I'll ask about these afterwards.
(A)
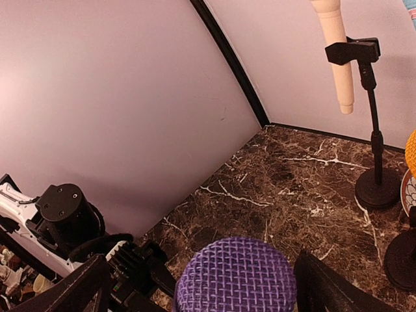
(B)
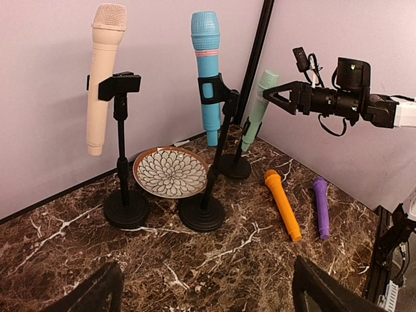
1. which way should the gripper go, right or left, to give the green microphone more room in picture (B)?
left
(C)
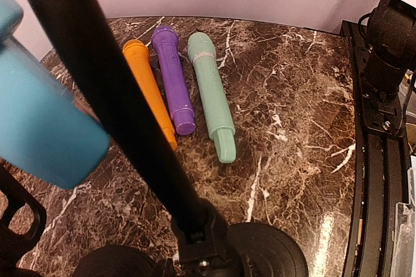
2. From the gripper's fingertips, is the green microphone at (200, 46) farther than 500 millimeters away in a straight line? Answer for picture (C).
no
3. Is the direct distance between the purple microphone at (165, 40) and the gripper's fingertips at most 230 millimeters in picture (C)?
no
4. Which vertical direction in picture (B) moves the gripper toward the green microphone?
up
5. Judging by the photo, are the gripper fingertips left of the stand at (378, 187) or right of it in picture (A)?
left
